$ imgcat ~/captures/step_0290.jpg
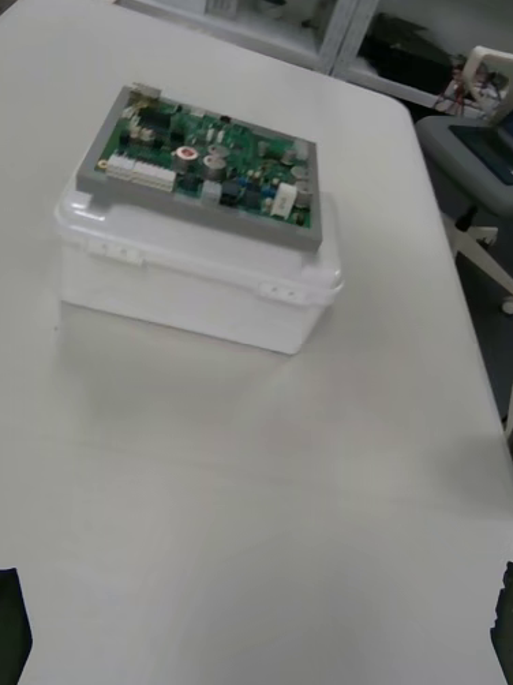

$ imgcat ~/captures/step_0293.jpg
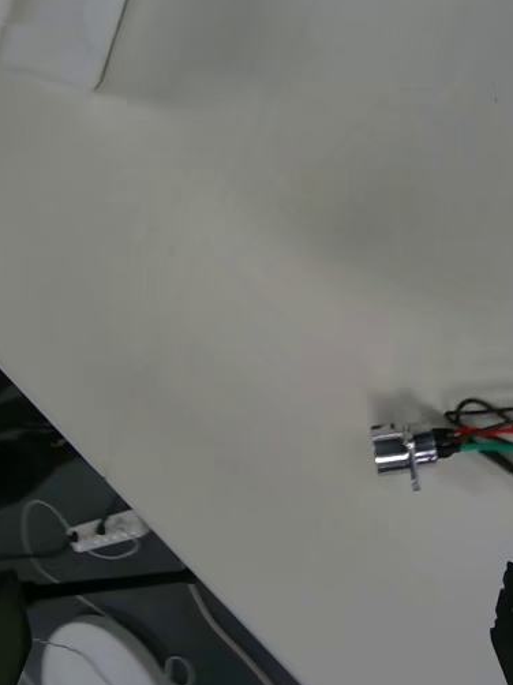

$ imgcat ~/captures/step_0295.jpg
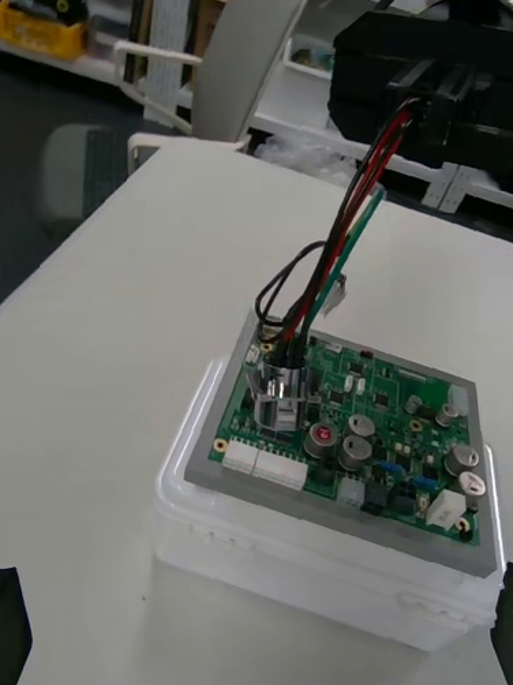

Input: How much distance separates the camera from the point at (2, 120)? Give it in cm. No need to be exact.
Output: 246
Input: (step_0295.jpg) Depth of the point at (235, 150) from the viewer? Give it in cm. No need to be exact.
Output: 111
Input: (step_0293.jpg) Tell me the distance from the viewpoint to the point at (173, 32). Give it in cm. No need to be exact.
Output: 34
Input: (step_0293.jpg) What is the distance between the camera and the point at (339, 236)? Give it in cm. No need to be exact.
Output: 30
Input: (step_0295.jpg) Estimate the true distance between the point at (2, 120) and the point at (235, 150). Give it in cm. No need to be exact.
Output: 186
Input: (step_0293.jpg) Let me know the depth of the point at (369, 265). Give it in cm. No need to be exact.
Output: 29
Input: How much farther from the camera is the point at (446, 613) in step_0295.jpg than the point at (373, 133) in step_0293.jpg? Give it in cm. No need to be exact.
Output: 6
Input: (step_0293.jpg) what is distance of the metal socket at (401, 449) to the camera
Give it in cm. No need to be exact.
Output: 27
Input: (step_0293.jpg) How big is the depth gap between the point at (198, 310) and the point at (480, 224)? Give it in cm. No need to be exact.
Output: 10
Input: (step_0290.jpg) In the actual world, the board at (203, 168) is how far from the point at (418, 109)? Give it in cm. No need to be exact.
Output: 302
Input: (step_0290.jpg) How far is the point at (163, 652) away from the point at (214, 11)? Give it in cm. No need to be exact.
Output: 298
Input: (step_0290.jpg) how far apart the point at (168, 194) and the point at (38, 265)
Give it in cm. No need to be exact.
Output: 20
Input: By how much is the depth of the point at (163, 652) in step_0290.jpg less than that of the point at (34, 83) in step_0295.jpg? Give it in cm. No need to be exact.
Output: 249
